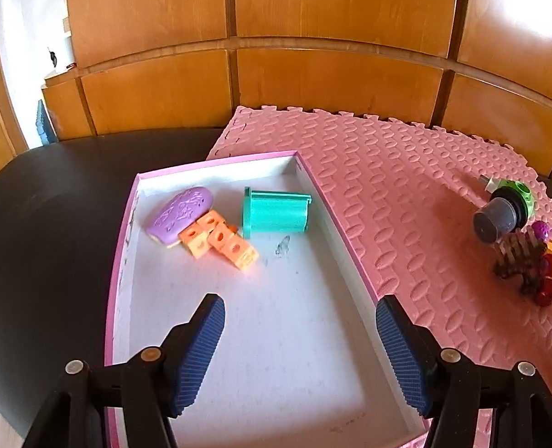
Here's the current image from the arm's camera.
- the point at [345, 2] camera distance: 32 centimetres
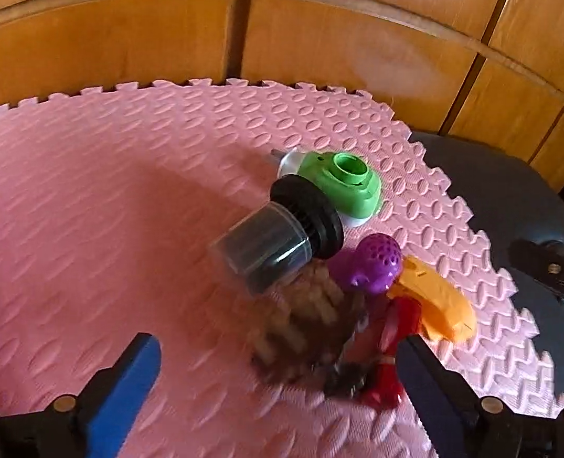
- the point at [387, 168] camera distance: 31 centimetres
